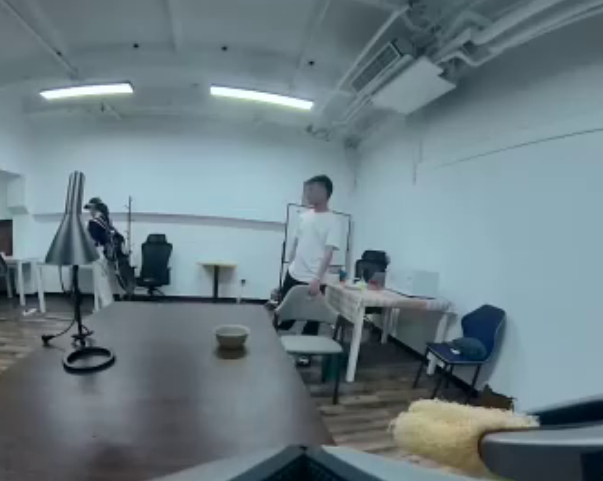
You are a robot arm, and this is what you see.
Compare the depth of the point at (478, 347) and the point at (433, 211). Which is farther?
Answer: The point at (433, 211)
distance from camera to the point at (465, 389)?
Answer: 1.92 m
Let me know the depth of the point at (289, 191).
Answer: 4.69 m
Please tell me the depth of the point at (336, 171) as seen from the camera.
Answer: 4.88 m
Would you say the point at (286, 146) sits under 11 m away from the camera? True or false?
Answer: True
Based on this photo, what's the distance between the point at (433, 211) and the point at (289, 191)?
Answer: 2.48 m
